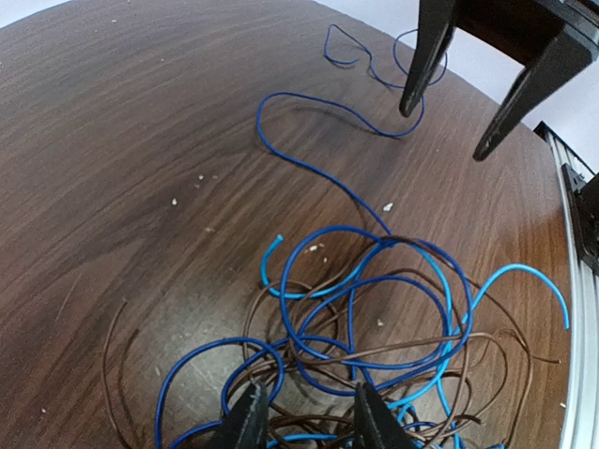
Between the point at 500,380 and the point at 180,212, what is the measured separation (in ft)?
0.65

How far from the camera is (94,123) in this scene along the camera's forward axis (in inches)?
6.80

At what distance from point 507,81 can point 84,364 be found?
0.60m

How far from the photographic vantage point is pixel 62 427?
0.08 metres

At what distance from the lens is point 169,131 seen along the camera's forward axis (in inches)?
7.21

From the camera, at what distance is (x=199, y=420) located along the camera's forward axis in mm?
100

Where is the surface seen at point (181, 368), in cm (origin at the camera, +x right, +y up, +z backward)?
(-4.7, -5.7, -11.0)

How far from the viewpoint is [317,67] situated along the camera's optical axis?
0.28 metres

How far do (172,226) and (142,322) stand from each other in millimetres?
50

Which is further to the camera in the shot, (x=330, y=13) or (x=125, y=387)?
(x=330, y=13)

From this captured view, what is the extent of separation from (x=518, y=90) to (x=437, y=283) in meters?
0.11

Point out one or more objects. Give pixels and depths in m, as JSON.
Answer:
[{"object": "worktop", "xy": [140, 140], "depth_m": 0.173}]

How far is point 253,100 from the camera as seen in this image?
0.730 feet

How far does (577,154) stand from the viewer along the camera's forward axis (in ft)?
1.33

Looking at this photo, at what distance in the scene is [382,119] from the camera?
0.828 feet

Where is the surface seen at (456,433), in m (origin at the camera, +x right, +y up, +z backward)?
(0.074, -0.099, -0.114)

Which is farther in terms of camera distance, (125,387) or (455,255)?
(455,255)

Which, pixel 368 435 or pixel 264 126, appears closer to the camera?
pixel 368 435
